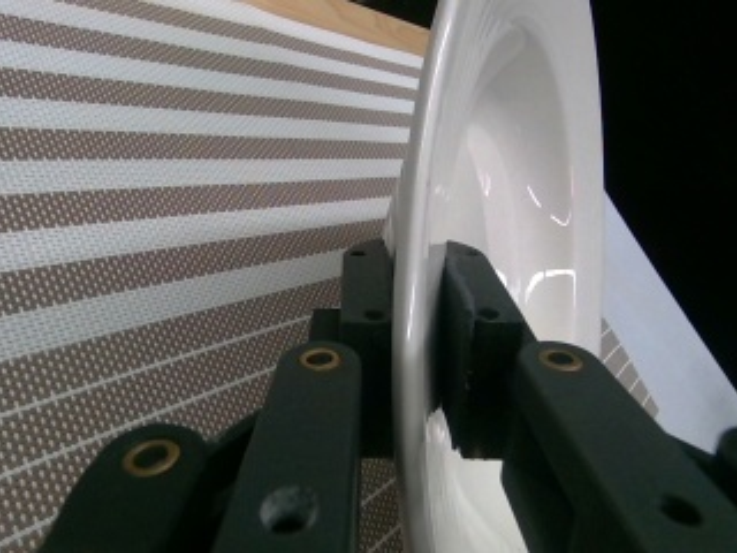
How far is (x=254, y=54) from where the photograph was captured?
0.775 ft

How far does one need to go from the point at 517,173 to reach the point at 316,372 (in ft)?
0.533

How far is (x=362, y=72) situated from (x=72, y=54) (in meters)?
0.170

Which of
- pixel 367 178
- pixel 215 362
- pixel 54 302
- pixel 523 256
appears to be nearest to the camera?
pixel 54 302

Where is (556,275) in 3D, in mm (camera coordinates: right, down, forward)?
(77, 0, 207)

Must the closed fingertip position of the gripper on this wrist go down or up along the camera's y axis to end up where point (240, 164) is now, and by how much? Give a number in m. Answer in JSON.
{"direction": "up", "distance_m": 0.046}

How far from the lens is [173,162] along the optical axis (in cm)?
17.4

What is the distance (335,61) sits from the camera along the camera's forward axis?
0.936 ft

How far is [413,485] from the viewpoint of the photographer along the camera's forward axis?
0.079 meters

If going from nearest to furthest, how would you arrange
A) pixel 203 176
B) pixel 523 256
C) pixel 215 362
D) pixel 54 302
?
pixel 54 302
pixel 215 362
pixel 203 176
pixel 523 256

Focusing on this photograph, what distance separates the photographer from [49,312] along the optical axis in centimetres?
12.6

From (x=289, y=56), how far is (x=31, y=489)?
220 mm

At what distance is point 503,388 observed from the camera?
82 millimetres

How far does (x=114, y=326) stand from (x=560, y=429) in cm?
11.9

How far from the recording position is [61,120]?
0.153 m

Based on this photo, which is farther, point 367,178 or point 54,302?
point 367,178

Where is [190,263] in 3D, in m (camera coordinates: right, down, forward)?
(-0.058, -0.004, 0.160)

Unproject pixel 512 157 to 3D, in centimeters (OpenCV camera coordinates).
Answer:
(5.9, -4.9, 20.6)

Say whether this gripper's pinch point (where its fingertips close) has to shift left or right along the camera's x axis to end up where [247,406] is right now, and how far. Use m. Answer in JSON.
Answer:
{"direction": "left", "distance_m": 0.044}

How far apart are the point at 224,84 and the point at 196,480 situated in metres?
0.193

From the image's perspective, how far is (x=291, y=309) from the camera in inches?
7.02

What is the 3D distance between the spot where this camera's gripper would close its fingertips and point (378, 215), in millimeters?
132

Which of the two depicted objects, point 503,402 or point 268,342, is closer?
point 503,402

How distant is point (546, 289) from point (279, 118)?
0.138 meters

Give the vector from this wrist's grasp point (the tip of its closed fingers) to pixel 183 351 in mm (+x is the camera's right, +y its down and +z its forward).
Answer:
(-62, 20, 33)

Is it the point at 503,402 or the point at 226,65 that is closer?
the point at 503,402

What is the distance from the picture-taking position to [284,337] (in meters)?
0.171
